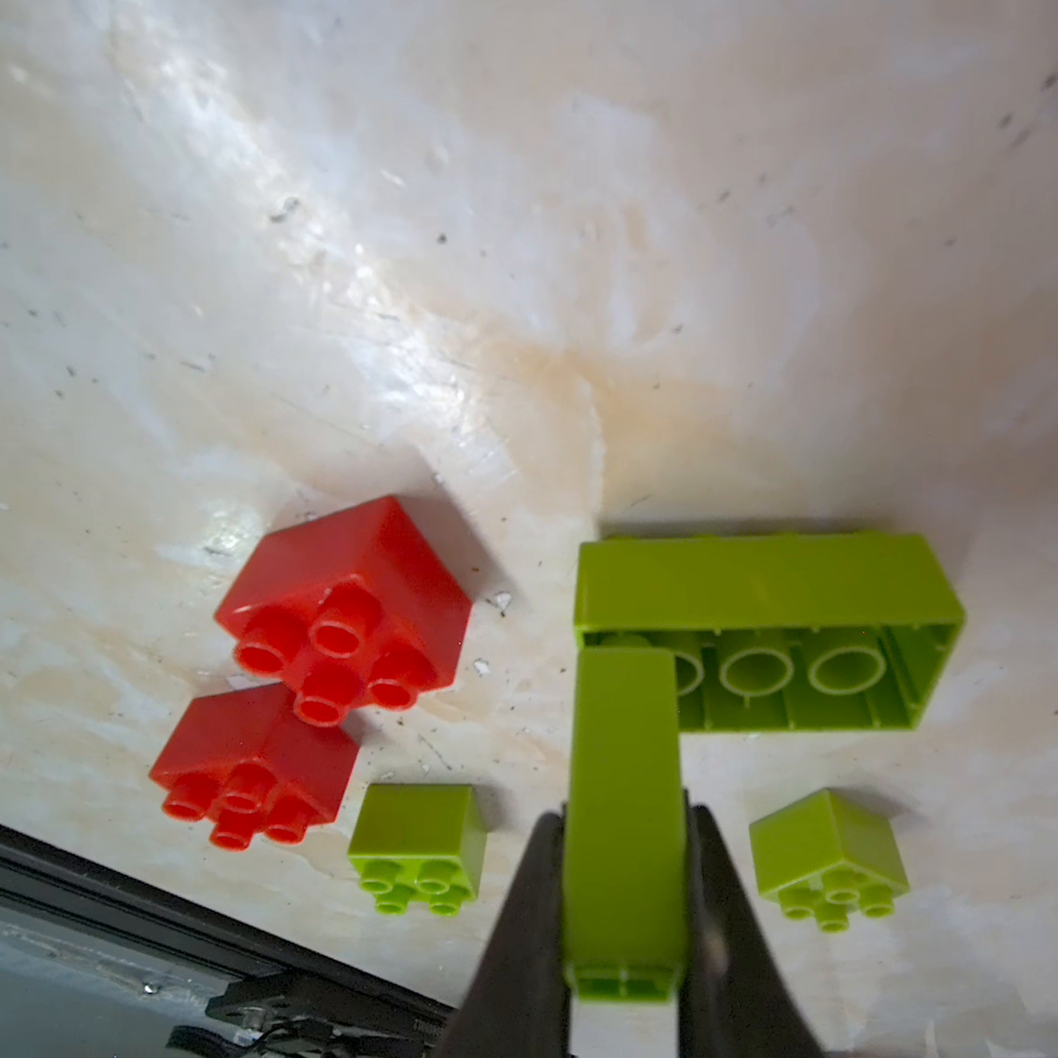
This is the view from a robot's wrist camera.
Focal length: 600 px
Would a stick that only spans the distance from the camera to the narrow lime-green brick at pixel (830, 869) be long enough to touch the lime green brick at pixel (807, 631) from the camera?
Yes
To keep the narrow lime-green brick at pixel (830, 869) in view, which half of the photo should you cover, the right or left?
Left
